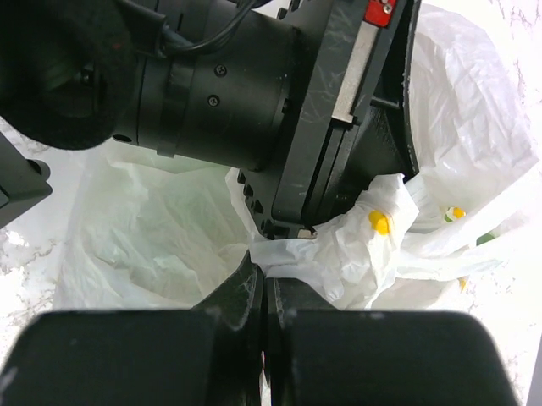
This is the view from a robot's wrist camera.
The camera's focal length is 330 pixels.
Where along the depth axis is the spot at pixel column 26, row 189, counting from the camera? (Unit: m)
The spot at pixel column 26, row 189 sits about 0.114 m away.
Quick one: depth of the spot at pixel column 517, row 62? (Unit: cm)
Roughly 43.7 cm from the viewpoint.
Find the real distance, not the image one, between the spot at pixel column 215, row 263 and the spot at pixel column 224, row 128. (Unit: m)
Roughly 0.203 m.
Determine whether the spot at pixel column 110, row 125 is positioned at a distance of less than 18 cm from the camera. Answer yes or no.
Yes.
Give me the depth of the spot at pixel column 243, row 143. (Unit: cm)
It's 11.4 cm away.
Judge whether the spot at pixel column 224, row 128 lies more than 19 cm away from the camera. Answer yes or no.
No.
